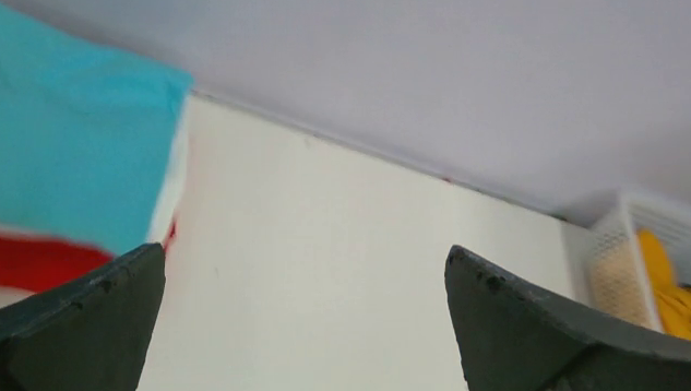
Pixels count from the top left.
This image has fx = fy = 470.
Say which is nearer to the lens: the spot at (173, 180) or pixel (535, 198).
spot at (173, 180)

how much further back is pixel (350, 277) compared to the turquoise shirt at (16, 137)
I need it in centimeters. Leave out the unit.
18.3

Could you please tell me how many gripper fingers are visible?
Two fingers.

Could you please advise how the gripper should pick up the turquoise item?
Gently pinch a loose edge.

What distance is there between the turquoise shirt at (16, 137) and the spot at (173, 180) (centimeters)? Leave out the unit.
13.6

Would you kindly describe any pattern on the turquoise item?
It looks plain, with no visible pattern.

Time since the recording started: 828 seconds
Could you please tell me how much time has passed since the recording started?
828 seconds have passed since the recording started.

